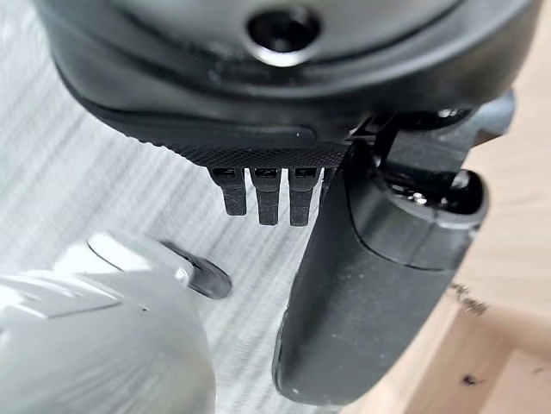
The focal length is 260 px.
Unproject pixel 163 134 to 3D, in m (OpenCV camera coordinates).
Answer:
(-0.031, -0.020, 0.064)

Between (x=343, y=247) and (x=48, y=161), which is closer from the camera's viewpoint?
(x=343, y=247)

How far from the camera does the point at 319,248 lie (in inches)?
2.51

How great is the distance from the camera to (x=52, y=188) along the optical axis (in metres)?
0.477

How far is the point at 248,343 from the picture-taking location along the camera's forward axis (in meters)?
0.571

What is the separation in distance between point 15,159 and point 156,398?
539 mm

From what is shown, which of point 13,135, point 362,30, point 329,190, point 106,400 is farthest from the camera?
point 13,135

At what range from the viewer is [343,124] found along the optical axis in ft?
0.185

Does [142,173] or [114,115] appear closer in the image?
[114,115]

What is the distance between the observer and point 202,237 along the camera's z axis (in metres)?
0.539

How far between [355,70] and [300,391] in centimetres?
8.9

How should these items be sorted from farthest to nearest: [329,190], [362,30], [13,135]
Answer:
[13,135] → [329,190] → [362,30]

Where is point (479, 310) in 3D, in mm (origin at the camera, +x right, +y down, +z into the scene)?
(411, 201, 557)

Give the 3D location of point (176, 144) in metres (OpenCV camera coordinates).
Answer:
(-0.030, -0.020, 0.071)

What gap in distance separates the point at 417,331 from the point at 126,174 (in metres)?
0.567

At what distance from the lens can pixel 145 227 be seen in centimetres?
51.3

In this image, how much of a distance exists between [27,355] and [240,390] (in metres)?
0.520

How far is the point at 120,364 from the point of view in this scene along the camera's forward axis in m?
0.182

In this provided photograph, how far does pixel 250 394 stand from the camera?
578mm

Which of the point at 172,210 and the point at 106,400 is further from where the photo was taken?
the point at 172,210

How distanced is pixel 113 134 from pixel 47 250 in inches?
9.69

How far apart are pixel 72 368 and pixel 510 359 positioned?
0.864m

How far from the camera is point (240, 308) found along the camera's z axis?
56.3 centimetres
